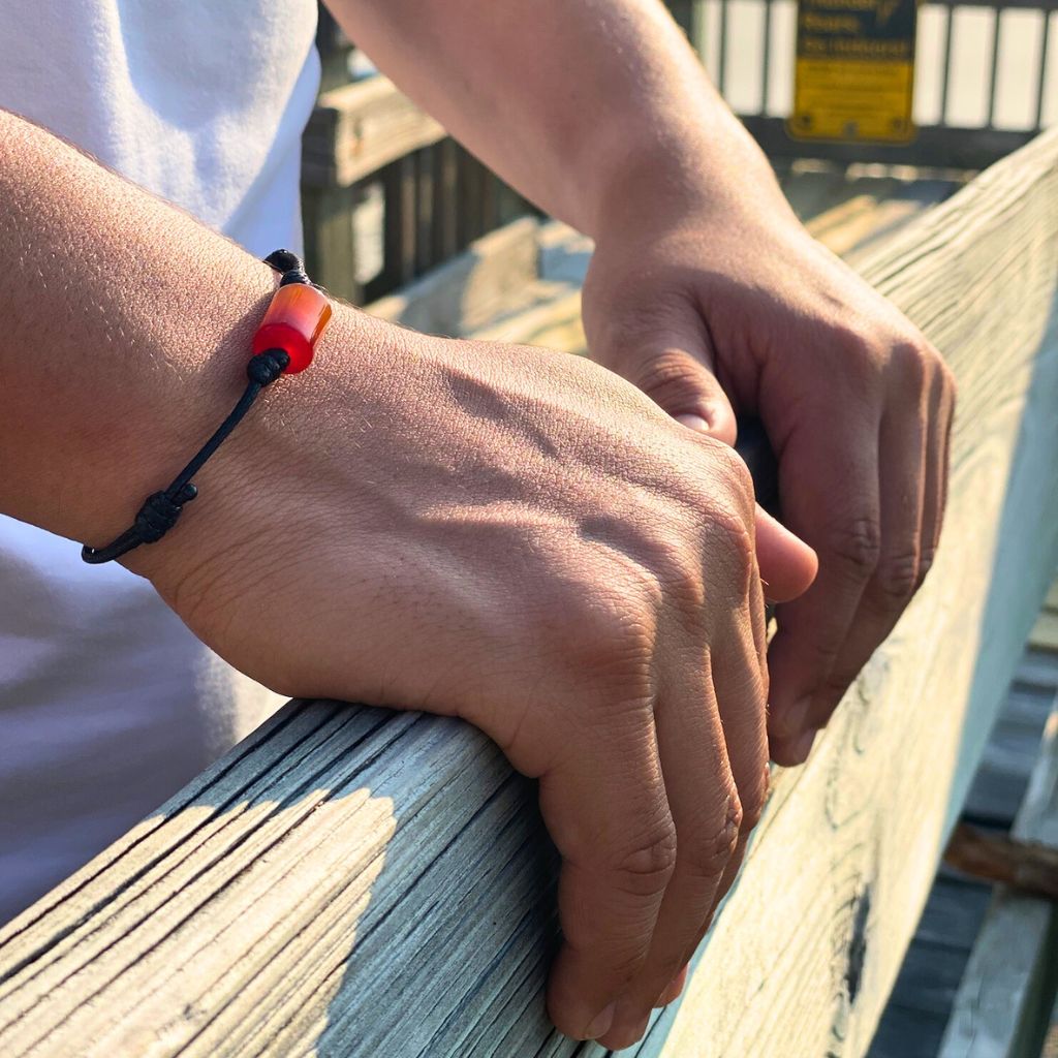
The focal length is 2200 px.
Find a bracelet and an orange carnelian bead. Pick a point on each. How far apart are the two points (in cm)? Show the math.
Bracelet: at (262, 370), depth: about 38.2 cm
Orange carnelian bead: at (294, 323), depth: about 38.8 cm
Gap in the image plane: about 1.0 cm
Depth gap = 38.8 - 38.2 = 0.6 cm
Total distance = sqrt(gap in the image plane^2 + depth gap^2) = sqrt(1.0^2 + 0.6^2) = 1.2 cm
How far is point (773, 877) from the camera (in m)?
0.513
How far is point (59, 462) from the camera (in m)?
0.381
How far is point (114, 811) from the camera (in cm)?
52.3
